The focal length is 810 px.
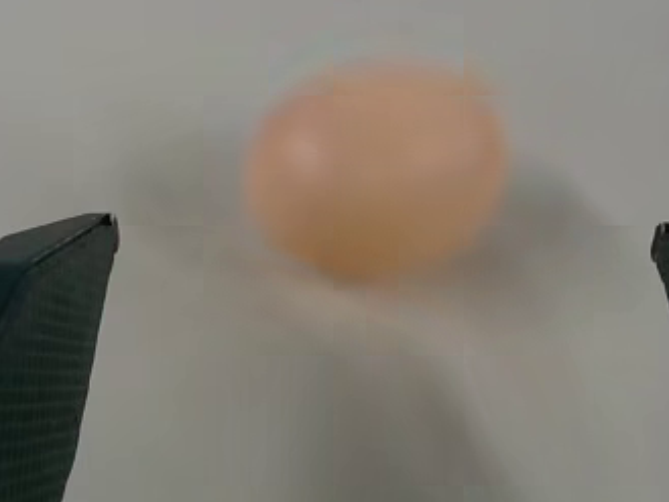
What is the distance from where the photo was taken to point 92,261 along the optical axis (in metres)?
0.09

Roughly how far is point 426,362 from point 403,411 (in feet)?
0.04

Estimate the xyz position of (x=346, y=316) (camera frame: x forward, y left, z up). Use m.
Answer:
(0.158, -0.002, -0.013)

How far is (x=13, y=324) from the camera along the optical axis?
70 millimetres

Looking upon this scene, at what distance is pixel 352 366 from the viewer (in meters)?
0.15

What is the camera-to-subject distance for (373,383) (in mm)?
147

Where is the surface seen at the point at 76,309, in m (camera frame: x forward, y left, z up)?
(0.087, 0.028, -0.006)

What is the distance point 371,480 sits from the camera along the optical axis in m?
0.13

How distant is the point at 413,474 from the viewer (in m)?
0.13

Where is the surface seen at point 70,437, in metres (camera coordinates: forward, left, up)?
(0.086, 0.028, -0.020)

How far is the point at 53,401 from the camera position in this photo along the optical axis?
0.08 metres

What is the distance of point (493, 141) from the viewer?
0.533 ft

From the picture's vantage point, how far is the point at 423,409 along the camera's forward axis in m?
0.14
